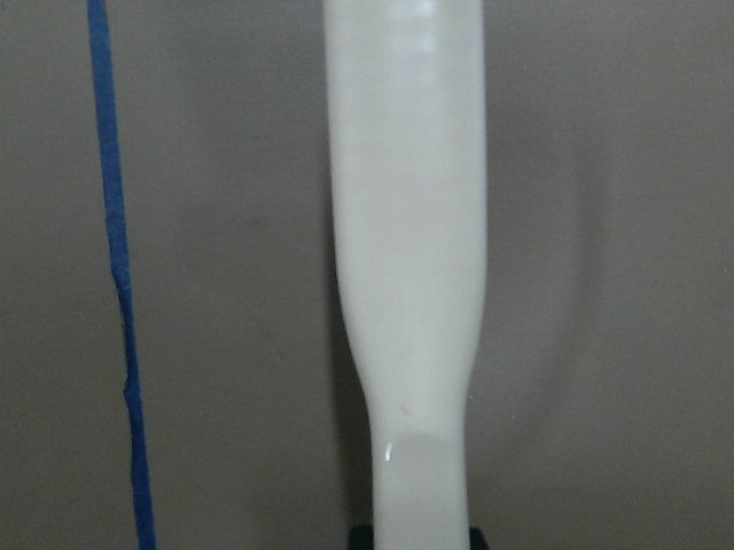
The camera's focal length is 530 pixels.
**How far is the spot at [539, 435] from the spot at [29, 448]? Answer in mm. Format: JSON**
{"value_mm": 278}

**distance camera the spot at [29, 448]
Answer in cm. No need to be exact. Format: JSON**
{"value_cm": 29}

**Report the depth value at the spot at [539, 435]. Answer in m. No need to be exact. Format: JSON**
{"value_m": 0.29}

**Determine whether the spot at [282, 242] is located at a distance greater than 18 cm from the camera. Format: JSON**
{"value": true}

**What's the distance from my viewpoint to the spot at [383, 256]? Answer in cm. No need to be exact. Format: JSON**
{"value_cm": 13}

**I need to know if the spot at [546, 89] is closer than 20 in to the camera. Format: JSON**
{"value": true}

